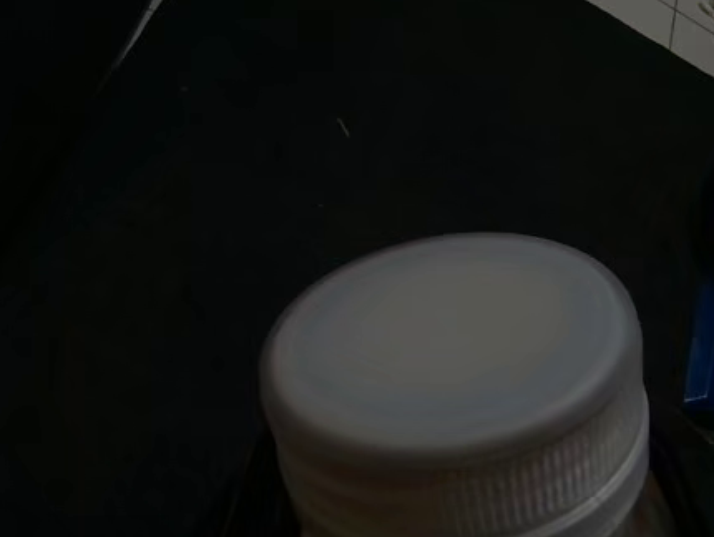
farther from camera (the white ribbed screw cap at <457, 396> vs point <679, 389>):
Point <679, 389>.
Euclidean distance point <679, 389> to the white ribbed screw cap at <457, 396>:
0.70 meters.
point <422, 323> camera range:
0.07 meters.
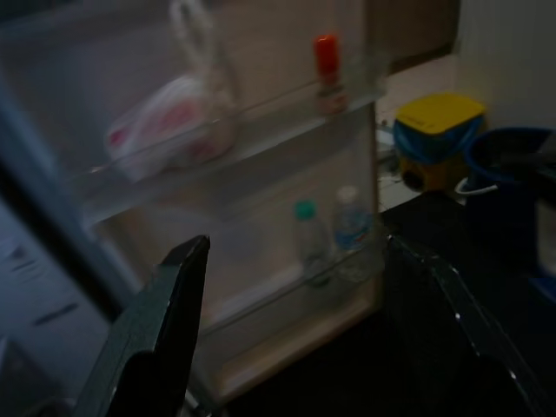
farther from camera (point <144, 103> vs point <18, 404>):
Point <18, 404>.
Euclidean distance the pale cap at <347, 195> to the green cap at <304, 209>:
0.07 meters.
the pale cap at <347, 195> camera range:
0.45 meters.
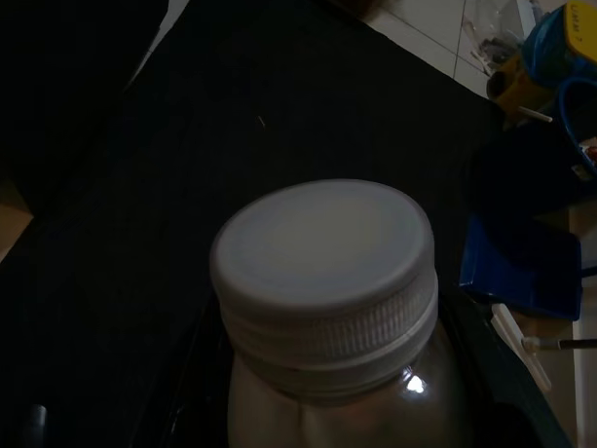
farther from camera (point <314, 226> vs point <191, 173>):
Point <191, 173>.
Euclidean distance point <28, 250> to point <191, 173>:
0.22 meters.
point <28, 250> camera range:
0.46 meters.
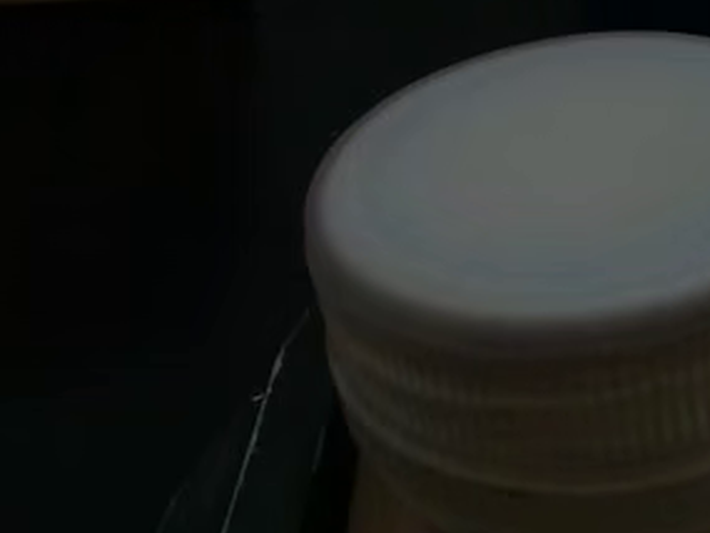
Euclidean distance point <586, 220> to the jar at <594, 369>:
0.01 meters.
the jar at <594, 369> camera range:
0.06 meters.
